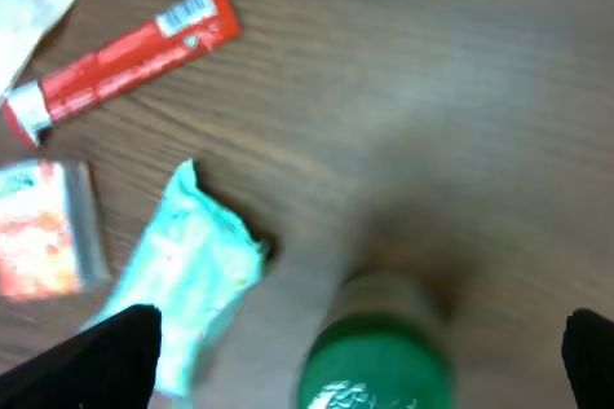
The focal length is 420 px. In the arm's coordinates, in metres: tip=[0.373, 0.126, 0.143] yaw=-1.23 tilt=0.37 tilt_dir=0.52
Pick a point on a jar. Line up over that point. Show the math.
Jar: pixel (375, 357)
Where the gripper would land: (383, 218)
Error right in the picture: about 0.000 m
Error up in the picture: about -0.038 m
Picture right, in the arm's axes = (cos(yaw), sin(yaw)) = (cos(-1.23), sin(-1.23)) = (0.334, -0.942)
Picture up, in the arm's axes = (-sin(yaw), cos(yaw)) = (0.942, 0.334)
Move = error right * picture right + error up * picture up = 0.000 * (0.334, -0.942) + (-0.038) * (0.942, 0.334) = (-0.036, -0.013) m
Target = tip + move = (0.373, 0.126) + (-0.036, -0.013) = (0.337, 0.113) m
Distance to move = sqrt((-0.036)^2 + (-0.013)^2) = 0.038 m
Lined up already (within 0.02 m)? 0.038 >= 0.02, so no
